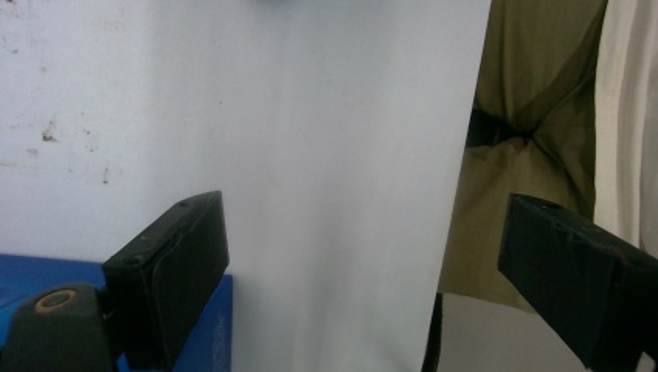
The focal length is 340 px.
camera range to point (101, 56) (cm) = 19.8
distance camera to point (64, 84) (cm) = 20.0
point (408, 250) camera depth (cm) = 21.9
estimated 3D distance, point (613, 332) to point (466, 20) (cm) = 18.7
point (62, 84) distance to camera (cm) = 20.0
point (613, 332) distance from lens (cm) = 6.1
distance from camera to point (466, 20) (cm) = 19.8
